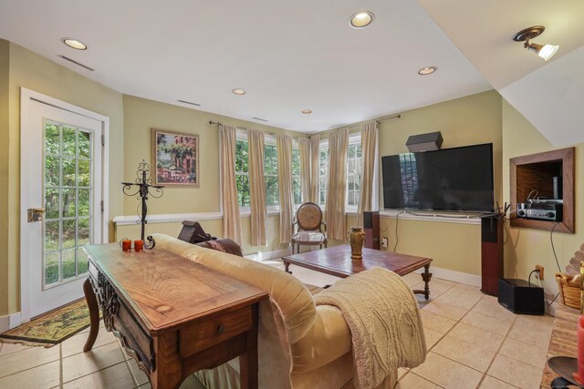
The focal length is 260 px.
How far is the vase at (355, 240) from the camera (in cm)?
266.8
